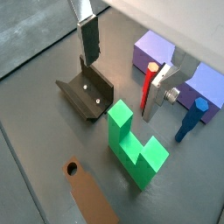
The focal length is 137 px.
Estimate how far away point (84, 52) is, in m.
0.13
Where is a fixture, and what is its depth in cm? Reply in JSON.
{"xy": [88, 92], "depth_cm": 36.5}
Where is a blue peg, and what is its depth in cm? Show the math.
Position in the image: (187, 118)
Edge pixels: (177, 142), (204, 100)
Size in the image = √((204 - 177)² + (142 - 100)²) = 50 px
Actual size ≈ 9.9 cm
Depth = focal length · actual size / size in the image = 137 · 9.9 / 50 = 27.1 cm
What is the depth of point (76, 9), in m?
0.11
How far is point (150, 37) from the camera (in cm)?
38.5
